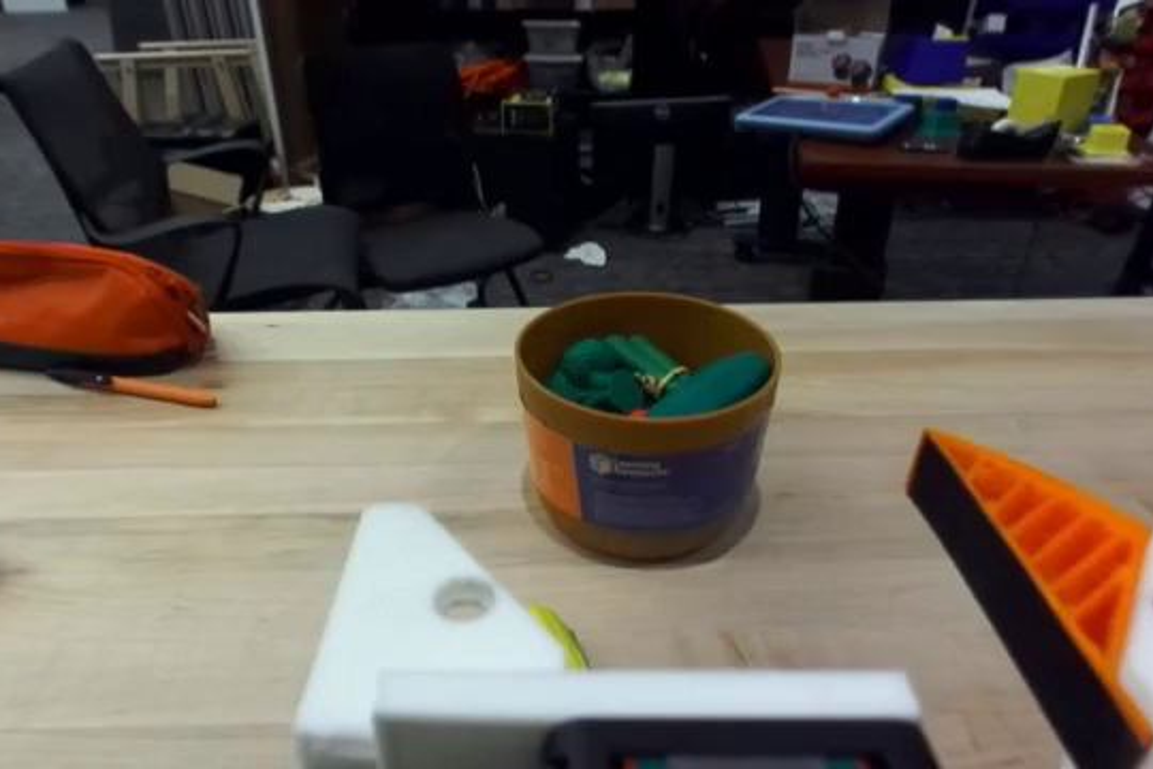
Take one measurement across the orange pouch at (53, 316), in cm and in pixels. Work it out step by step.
Real span ≈ 9.2 cm
Opposite edges: (51, 367), (58, 244)
Span in pixels = √((58 − 51)² + (367 − 244)²) = 123 px
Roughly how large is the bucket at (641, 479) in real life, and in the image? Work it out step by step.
Real span ≈ 11.8 cm
Opposite edges: (526, 426), (765, 426)
Span in pixels = 765 − 526 = 239 px
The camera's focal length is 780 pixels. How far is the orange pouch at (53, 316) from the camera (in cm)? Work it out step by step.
Depth = focal length × real span / span in pixels = 780 × 9.2 / 123 = 58.3 cm
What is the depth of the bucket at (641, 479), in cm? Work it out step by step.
Depth = focal length × real span / span in pixels = 780 × 11.8 / 239 = 38.5 cm
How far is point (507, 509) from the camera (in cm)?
44.8
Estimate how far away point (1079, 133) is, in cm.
148.1
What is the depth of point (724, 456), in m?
0.369
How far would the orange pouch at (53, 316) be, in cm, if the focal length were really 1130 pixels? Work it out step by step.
Depth = focal length × real span / span in pixels = 1130 × 9.2 / 123 = 84.5 cm
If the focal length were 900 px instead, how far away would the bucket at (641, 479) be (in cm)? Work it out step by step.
Depth = focal length × real span / span in pixels = 900 × 11.8 / 239 = 44.4 cm
